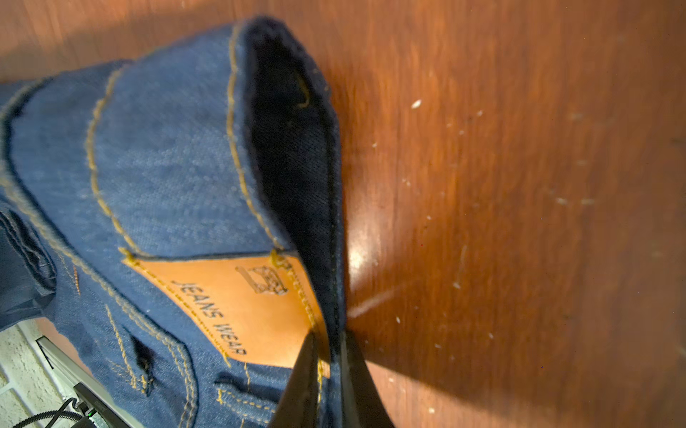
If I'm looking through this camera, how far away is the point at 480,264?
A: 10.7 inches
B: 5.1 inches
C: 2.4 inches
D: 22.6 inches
C
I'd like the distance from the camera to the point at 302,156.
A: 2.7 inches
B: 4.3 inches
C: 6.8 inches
A
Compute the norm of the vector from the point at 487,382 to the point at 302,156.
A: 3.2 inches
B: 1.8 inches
A
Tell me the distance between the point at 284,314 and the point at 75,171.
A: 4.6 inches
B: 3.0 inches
B
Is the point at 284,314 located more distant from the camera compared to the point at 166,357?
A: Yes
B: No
B
